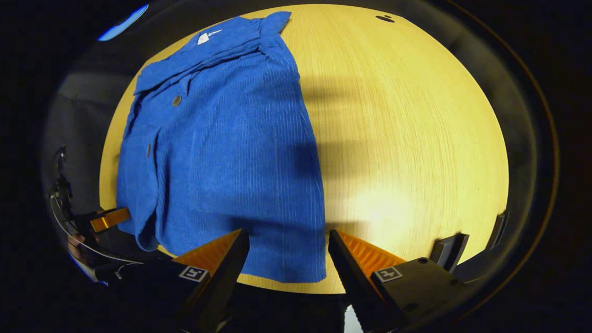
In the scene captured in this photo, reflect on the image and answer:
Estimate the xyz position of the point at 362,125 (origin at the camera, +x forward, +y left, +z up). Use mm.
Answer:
(164, -73, 50)

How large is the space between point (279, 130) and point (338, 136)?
0.06 metres

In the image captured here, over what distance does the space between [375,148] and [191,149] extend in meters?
0.22

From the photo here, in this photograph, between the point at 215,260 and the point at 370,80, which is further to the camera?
the point at 370,80

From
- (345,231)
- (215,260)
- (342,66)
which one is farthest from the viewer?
(342,66)

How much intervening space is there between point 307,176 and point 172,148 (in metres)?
0.19

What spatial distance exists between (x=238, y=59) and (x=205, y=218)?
0.883ft

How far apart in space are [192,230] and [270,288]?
12.9cm

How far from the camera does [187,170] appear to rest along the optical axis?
0.591 feet

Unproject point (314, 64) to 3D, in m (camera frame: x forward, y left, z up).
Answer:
(0.191, -0.029, 0.164)

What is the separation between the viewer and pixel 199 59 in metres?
0.21

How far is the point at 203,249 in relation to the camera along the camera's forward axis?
93 mm

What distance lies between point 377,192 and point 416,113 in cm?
12.5

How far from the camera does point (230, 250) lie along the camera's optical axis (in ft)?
0.33

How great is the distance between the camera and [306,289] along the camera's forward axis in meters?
0.14

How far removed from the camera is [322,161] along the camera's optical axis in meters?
0.17

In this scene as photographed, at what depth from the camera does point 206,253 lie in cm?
8.9

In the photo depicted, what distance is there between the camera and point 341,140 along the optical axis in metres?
0.17

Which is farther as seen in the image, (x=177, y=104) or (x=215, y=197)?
(x=177, y=104)

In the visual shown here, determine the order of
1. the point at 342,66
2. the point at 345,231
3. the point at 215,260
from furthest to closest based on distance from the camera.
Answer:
the point at 342,66 → the point at 345,231 → the point at 215,260

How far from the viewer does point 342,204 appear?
154mm

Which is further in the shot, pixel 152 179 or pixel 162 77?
pixel 162 77

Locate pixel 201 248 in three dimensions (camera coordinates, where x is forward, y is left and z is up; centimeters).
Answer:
(9.4, 6.9, -7.0)
